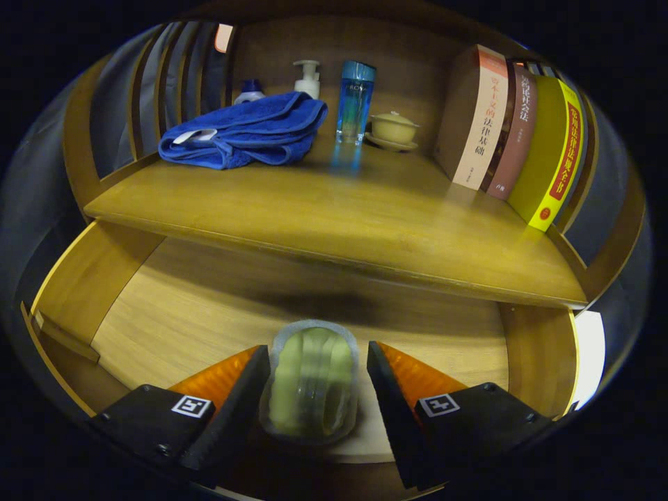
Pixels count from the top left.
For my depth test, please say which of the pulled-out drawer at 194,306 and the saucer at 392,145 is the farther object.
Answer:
the saucer
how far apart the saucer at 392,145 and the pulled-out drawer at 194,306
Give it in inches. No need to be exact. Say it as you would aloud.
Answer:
fifteen inches
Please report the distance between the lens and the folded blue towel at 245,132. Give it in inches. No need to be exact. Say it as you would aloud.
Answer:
seven inches
